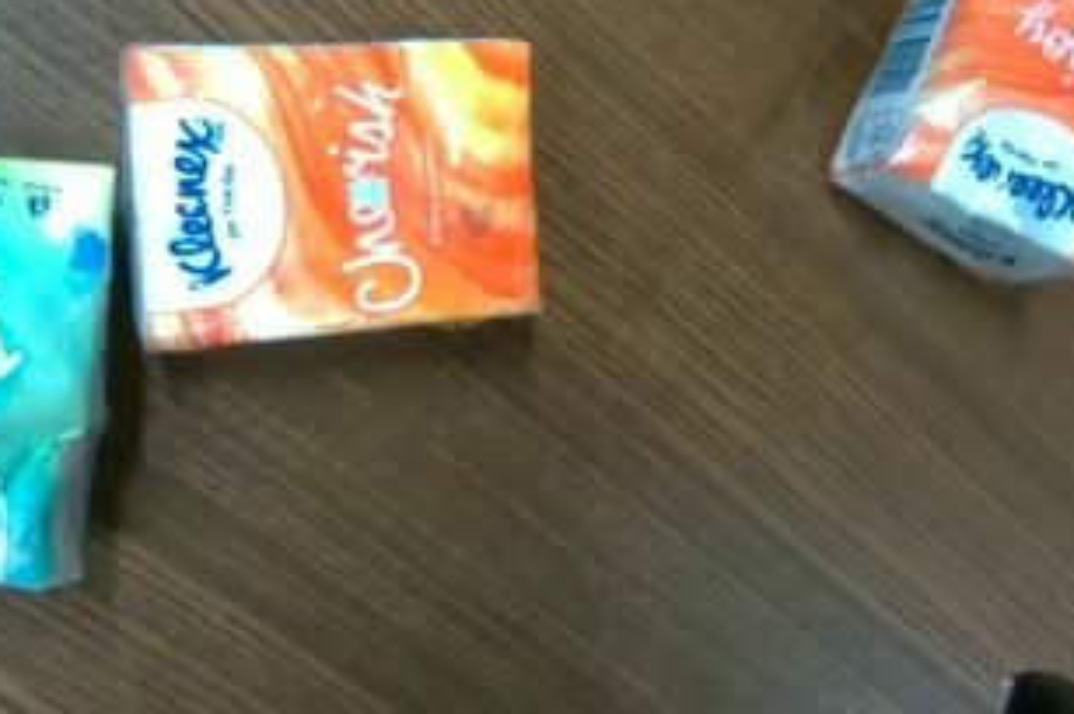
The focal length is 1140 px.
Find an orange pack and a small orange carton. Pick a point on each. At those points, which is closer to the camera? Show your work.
Orange pack: at (330, 183), depth ≈ 19.7 cm
Small orange carton: at (1012, 89), depth ≈ 23.4 cm
Depths: 19.7 < 23.4
Answer: orange pack
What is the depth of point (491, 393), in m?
0.24
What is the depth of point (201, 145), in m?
0.19
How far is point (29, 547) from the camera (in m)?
0.18
